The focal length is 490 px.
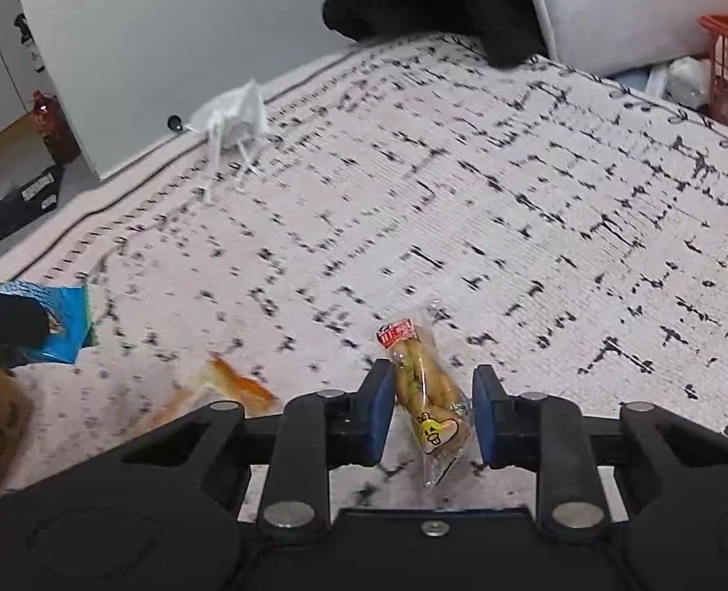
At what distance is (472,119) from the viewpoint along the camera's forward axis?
12.47 inches

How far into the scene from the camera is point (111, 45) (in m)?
1.060

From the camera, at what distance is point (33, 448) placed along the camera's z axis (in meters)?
0.241

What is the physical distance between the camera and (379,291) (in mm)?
246

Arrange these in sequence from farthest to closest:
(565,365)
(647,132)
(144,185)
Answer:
(144,185)
(647,132)
(565,365)

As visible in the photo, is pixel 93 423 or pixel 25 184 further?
pixel 25 184

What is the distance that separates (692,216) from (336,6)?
15.40 inches

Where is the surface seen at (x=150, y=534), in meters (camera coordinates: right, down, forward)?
(-0.028, 0.030, 0.053)

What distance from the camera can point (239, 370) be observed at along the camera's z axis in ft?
0.783

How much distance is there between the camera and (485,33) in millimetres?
346

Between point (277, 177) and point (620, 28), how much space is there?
0.289m

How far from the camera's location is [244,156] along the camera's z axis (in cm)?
36.1

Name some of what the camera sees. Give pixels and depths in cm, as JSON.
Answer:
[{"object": "peanut pack", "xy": [424, 386], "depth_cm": 14.5}]

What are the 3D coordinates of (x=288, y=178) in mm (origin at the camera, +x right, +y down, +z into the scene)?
(-52, -79, 327)

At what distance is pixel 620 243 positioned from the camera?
225mm

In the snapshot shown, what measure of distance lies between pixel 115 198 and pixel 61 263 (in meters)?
0.074

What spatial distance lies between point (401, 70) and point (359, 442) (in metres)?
0.369

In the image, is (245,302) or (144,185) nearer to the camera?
(245,302)
